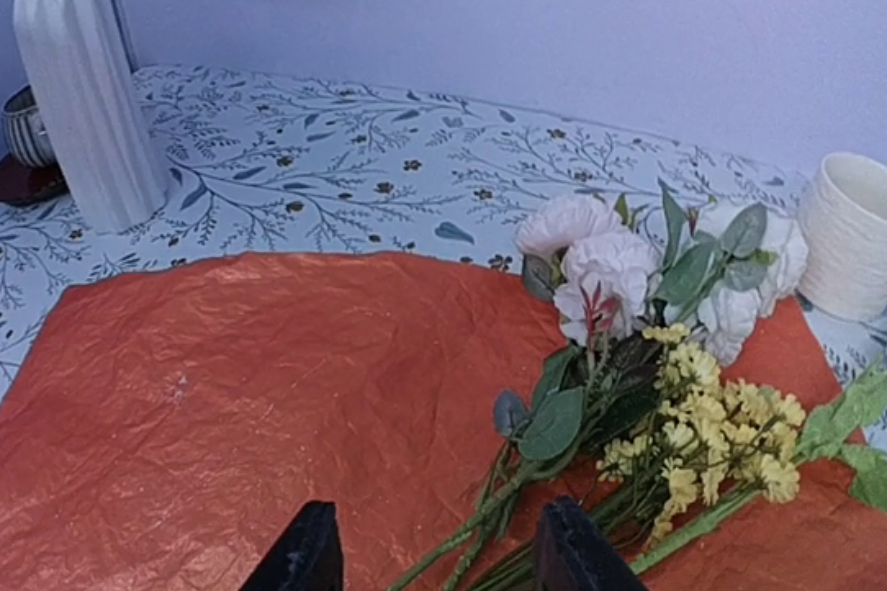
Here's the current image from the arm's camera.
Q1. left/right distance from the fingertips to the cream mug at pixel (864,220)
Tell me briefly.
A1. From here, 27.2 centimeters right.

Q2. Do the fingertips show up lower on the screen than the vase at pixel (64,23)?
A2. Yes.

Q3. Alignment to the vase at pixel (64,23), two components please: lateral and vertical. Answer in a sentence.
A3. That's 25.1 centimeters left and 9.0 centimeters up.

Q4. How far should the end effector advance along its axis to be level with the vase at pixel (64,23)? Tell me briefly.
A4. Roughly 27.9 centimeters ahead of the tips.

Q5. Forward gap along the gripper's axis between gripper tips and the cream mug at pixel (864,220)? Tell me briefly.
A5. Roughly 19.0 centimeters ahead of the tips.

